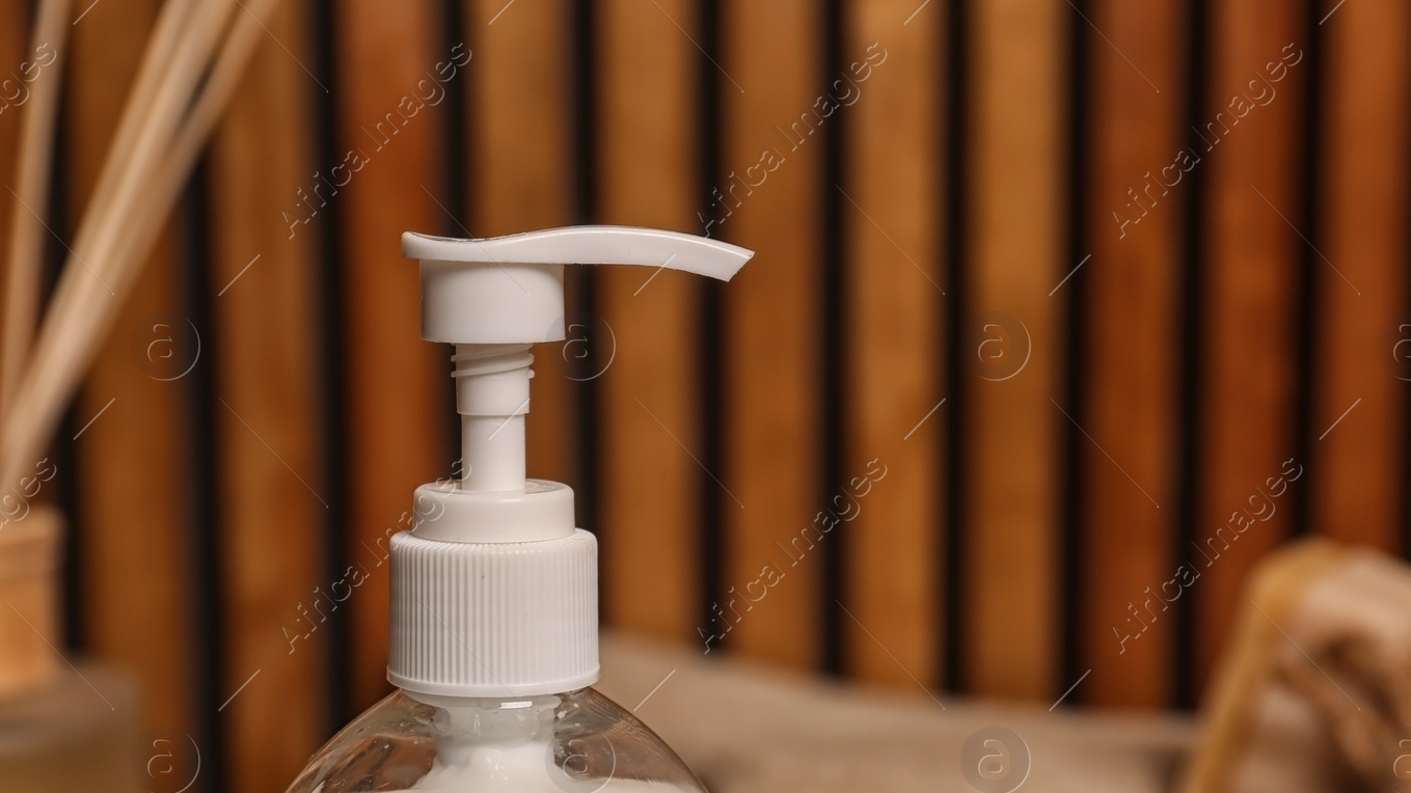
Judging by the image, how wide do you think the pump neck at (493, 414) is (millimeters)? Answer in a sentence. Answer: The pump neck at (493, 414) has a width of 10 mm.
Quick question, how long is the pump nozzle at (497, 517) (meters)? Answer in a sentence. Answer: The length of the pump nozzle at (497, 517) is about 0.066 m.
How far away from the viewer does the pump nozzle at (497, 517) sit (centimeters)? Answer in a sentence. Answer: The distance from the camera to the pump nozzle at (497, 517) is 37.1 cm.
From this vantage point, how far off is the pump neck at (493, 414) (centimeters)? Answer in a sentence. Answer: Relative to the camera, the pump neck at (493, 414) sits at a depth of 36.8 cm.
